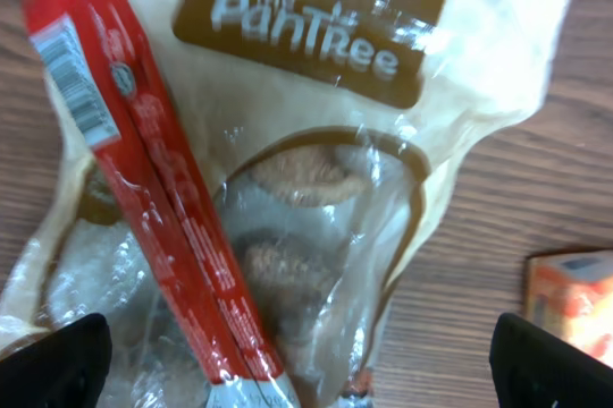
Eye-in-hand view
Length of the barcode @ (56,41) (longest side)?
My estimate is 0.03 meters.
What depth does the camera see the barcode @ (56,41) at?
I'd estimate 0.10 meters.
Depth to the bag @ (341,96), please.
Around 0.10 meters.
